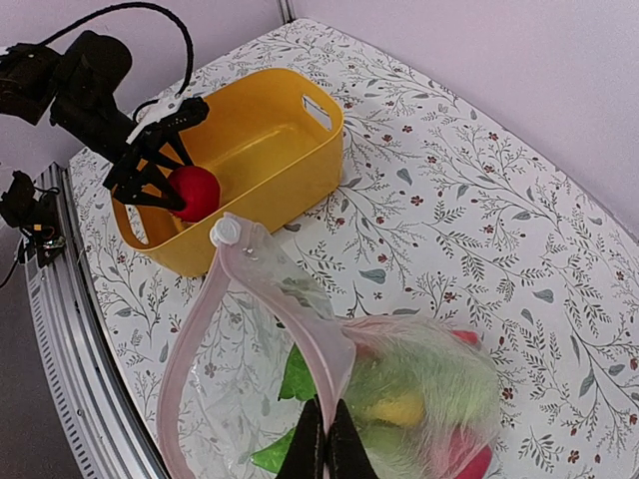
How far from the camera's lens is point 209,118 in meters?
0.484

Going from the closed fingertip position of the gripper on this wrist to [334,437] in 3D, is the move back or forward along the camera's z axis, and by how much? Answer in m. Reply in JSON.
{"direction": "back", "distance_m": 0.023}

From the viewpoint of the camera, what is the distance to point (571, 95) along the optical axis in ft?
1.195

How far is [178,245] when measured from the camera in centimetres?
35.3

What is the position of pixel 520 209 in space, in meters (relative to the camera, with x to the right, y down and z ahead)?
(0.284, -0.040, 0.426)

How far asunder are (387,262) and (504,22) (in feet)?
1.298

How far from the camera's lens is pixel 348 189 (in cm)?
48.1

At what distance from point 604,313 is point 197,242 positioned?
1.722ft

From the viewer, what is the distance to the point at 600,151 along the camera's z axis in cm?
37.4

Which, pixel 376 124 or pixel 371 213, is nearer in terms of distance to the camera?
pixel 371 213

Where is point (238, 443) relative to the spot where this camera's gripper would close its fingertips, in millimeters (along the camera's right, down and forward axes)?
(-99, 192, 251)

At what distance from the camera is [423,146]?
501 millimetres

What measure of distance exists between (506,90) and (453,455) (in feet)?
1.718

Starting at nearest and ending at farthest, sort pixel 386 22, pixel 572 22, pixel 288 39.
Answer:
pixel 572 22, pixel 386 22, pixel 288 39

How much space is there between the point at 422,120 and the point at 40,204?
73.6 cm

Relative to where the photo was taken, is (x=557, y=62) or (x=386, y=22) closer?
(x=557, y=62)

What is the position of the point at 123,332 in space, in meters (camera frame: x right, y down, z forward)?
(-0.284, 0.137, 0.420)

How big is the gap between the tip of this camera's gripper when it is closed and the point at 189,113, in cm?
32.3

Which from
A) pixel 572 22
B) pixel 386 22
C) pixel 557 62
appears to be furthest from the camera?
pixel 386 22

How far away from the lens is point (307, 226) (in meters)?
0.460

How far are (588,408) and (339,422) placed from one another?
1.352ft

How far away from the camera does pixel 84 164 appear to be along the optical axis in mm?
624

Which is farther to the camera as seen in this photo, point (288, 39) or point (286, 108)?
point (288, 39)

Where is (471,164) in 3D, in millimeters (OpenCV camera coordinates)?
(228, -111, 473)

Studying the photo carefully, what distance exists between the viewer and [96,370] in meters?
0.396

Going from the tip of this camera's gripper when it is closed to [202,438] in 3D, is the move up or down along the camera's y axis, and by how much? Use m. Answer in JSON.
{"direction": "down", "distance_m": 0.195}

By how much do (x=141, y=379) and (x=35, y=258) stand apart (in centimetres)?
38.8
